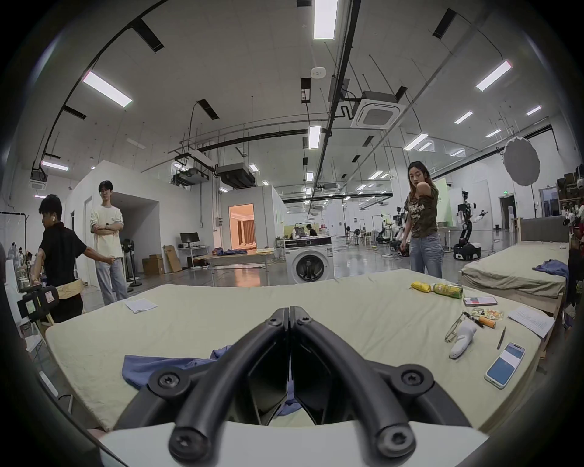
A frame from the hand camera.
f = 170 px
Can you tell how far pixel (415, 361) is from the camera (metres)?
0.28m.

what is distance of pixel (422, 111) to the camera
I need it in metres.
4.39m.

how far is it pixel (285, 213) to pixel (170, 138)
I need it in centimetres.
650cm.

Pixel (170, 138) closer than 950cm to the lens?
Yep.

